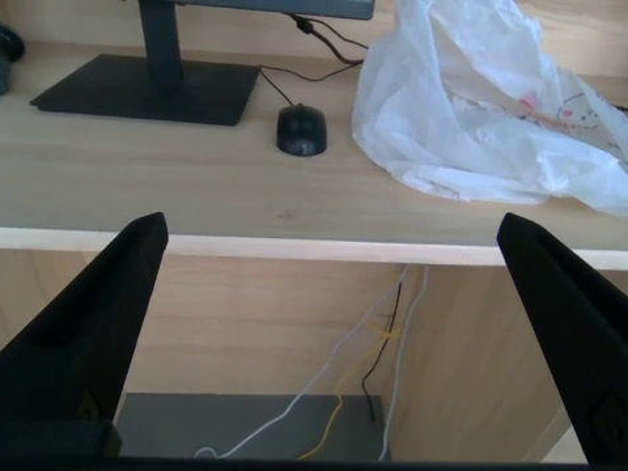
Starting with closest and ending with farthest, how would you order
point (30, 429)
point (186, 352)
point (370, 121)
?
point (30, 429), point (370, 121), point (186, 352)

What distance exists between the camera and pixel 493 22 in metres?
0.494

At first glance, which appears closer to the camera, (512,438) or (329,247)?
(329,247)

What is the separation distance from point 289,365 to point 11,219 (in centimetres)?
92.5

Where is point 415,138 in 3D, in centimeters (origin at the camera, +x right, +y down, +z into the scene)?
(9.3, -8.9, 39.7)

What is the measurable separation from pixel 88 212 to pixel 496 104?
1.589ft

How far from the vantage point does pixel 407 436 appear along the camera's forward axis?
998 mm

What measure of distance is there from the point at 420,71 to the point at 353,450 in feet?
3.271

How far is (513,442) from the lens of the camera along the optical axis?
59.7 centimetres

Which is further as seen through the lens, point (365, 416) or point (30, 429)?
point (365, 416)

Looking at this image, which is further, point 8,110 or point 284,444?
point 284,444

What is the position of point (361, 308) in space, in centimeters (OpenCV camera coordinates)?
(11.1, 17.2, 100.9)

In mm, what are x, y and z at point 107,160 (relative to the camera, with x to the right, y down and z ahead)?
(-183, -67, 378)

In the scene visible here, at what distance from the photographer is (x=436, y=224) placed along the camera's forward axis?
1.099ft

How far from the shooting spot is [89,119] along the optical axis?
0.444 metres

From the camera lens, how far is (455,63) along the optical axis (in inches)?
21.32

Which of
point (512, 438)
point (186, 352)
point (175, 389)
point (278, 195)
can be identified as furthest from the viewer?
point (175, 389)

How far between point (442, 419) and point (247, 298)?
47.7 centimetres

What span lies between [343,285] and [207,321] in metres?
0.339

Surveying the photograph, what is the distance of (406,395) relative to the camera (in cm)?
100.5

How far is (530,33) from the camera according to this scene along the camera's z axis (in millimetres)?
489

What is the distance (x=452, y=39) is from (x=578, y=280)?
1.617ft

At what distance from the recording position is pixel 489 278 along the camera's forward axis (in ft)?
2.173
